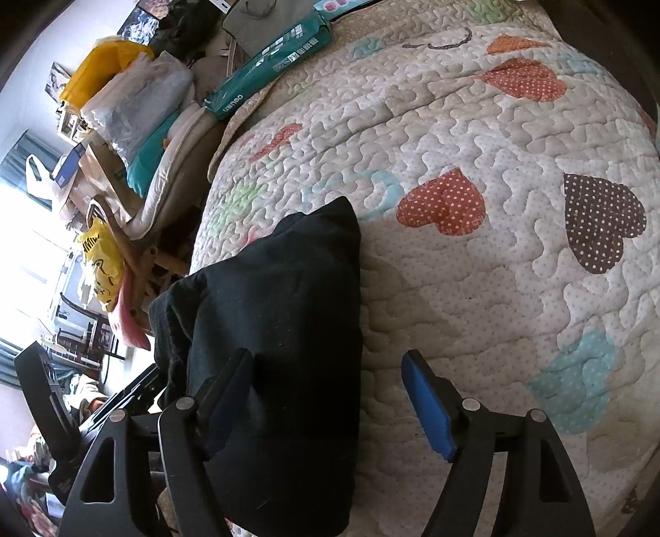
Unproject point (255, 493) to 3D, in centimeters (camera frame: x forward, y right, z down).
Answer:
(8.5, -3.3, 9.6)

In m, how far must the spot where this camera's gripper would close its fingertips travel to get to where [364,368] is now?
0.031

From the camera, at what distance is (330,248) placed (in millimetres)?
141

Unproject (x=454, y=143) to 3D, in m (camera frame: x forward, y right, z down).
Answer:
(0.160, 0.102, -0.111)

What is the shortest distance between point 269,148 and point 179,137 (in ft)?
1.056

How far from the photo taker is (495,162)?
13.5 centimetres

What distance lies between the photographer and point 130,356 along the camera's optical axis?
134.2cm

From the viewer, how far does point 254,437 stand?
3.88 inches

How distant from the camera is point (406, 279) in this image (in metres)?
0.152

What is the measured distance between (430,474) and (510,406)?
54mm

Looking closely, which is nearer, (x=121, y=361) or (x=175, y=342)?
(x=175, y=342)

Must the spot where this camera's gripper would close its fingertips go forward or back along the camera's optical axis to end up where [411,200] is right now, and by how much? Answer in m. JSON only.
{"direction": "forward", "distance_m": 0.040}

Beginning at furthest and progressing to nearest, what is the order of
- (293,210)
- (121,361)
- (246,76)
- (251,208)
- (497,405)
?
(121,361), (246,76), (251,208), (293,210), (497,405)

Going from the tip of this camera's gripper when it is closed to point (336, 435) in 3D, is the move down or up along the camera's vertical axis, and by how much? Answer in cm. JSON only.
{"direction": "down", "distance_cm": 3.5}

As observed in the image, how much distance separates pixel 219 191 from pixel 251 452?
0.377 meters

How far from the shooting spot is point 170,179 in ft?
1.597

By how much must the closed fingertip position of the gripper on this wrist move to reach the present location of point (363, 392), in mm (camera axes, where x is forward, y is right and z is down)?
(11, 21, 28)

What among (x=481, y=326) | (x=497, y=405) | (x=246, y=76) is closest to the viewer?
(x=497, y=405)

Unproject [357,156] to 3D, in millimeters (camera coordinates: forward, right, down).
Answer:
(216, 30, -120)

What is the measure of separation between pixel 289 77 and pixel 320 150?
0.954 ft

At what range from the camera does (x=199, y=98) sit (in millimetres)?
572

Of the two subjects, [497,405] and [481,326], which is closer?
[497,405]

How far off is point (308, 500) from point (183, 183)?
0.645 metres

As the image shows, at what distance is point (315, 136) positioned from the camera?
24.9cm

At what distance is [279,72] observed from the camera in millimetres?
352

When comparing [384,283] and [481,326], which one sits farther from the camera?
[384,283]

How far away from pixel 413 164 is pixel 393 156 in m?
0.023
